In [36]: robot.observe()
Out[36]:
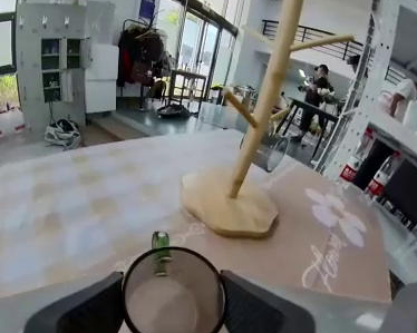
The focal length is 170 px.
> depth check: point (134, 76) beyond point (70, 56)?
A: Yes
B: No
A
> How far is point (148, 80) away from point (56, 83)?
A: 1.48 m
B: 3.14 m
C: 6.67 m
A
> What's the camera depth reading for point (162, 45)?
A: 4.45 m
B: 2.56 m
B
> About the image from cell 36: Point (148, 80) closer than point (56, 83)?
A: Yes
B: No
B
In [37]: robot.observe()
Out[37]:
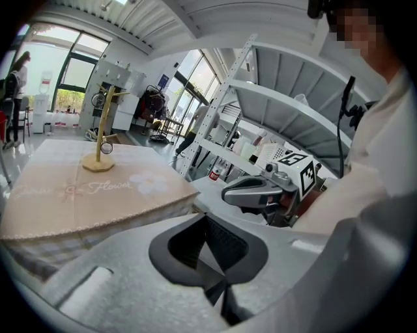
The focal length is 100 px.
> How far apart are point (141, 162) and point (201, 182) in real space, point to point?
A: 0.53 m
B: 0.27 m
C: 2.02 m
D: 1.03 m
A
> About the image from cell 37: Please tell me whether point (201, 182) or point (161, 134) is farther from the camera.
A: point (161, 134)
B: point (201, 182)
A
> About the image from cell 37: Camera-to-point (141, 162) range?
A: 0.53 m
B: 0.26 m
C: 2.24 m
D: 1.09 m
A
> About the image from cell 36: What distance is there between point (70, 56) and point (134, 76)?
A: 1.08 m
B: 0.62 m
A
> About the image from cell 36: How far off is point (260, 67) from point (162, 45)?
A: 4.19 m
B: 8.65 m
A
